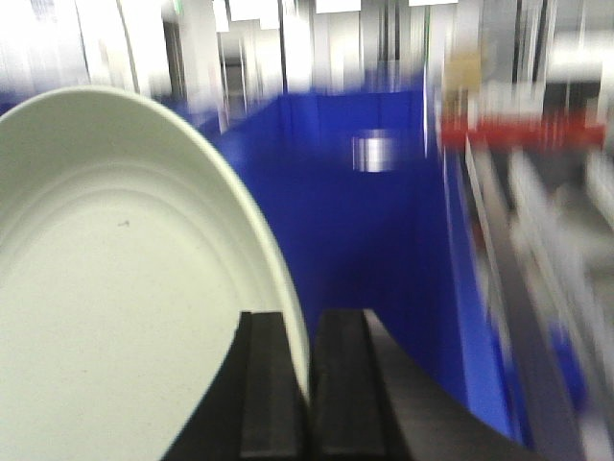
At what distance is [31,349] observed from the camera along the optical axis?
193 millimetres

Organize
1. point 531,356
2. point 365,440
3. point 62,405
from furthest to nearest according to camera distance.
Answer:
point 531,356 > point 62,405 > point 365,440

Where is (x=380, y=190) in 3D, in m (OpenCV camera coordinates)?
(0.078, -0.027, 0.508)

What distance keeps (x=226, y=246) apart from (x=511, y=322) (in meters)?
0.425

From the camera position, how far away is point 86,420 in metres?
0.177

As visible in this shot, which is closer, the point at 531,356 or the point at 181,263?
the point at 181,263

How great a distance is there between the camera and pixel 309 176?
515 mm

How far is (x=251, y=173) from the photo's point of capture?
0.535m

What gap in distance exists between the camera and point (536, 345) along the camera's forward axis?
1.513ft

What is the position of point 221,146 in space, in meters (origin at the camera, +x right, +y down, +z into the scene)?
(-0.122, -0.098, 0.675)

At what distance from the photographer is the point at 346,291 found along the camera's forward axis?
561 millimetres

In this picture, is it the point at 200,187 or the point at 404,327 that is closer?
the point at 200,187

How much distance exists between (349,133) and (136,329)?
1015 millimetres

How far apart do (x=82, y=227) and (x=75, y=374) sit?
0.057 meters

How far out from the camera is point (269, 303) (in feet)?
0.477

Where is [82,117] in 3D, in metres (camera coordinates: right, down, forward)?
(-0.080, -0.035, 0.171)

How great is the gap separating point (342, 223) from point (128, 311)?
36.8 cm

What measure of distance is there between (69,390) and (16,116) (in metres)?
0.104

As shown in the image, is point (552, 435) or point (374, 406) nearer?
point (374, 406)

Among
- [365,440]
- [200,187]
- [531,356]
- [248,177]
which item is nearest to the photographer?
[365,440]

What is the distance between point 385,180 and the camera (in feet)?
1.650

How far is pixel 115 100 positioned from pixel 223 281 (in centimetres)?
6.9

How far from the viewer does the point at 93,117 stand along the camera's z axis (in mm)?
168
